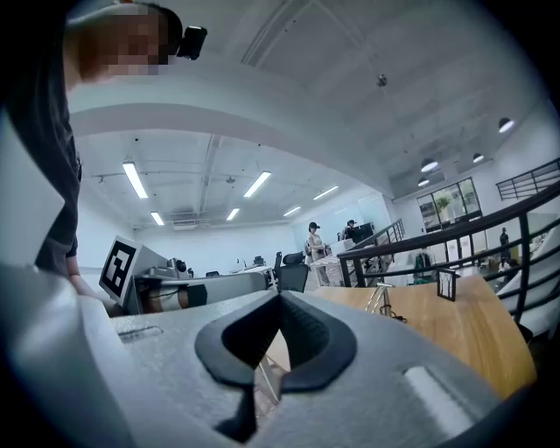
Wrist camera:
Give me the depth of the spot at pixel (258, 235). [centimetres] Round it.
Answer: approximately 620 centimetres
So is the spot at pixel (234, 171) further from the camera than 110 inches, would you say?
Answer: yes
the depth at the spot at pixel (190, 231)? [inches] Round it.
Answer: approximately 189 inches
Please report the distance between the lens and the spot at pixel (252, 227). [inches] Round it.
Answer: approximately 242 inches
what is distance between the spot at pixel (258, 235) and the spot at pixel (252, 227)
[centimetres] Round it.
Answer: approximately 47 centimetres
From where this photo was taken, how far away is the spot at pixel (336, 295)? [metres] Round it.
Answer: approximately 0.88 metres
